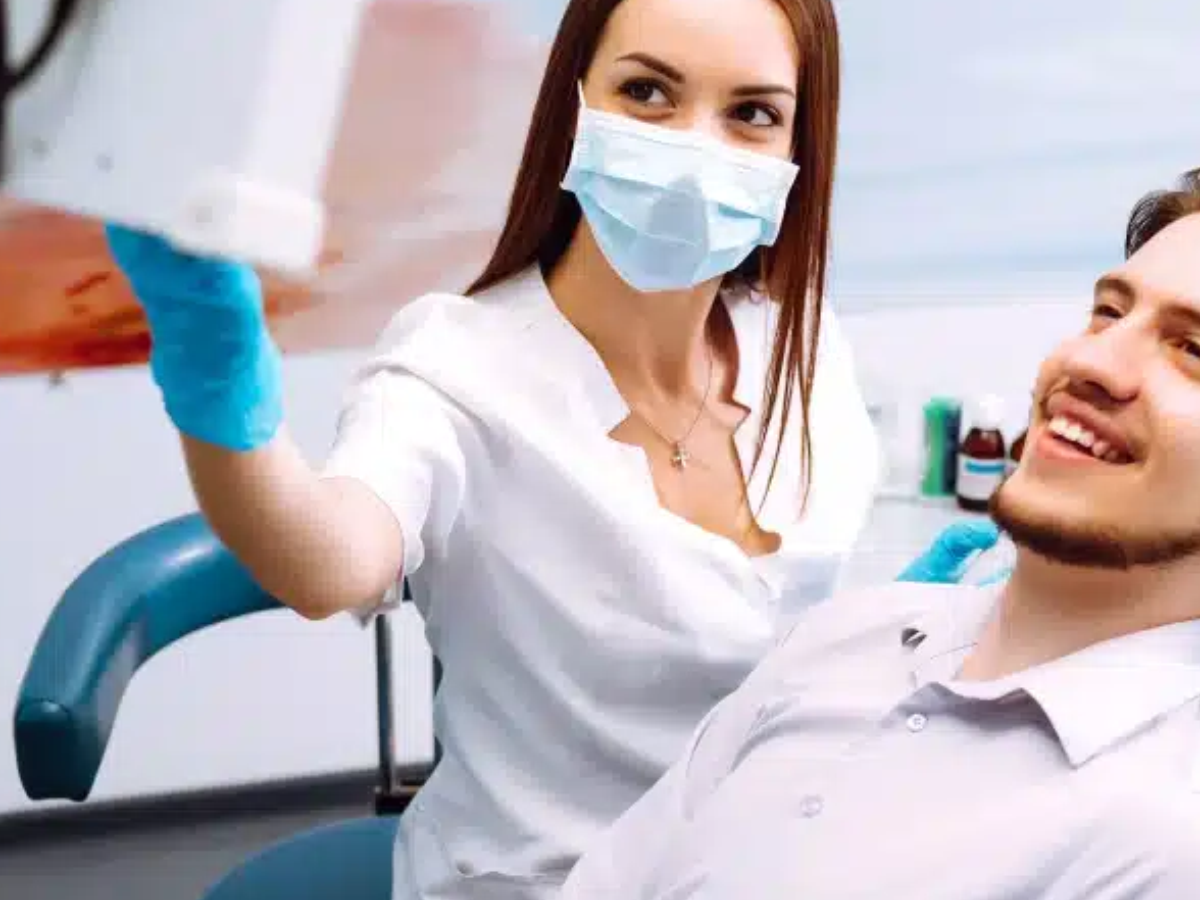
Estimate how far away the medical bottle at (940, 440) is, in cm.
256.4
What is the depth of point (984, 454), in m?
2.408
